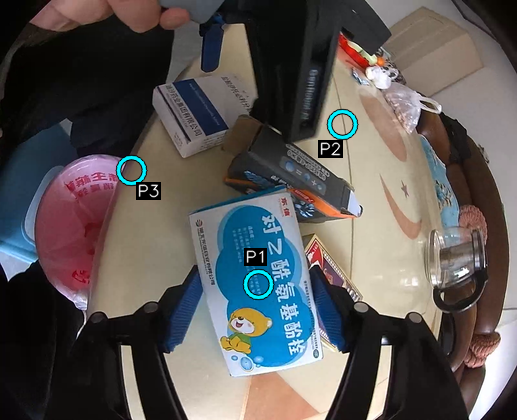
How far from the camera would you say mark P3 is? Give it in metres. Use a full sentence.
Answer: The depth at mark P3 is 0.118 metres.
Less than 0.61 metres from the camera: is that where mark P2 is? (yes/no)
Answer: Yes.
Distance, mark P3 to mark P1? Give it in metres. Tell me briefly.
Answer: Straight-line distance, mark P3 to mark P1: 0.114 metres.
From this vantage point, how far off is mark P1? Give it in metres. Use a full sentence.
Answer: The distance between the camera and mark P1 comes out to 0.101 metres.
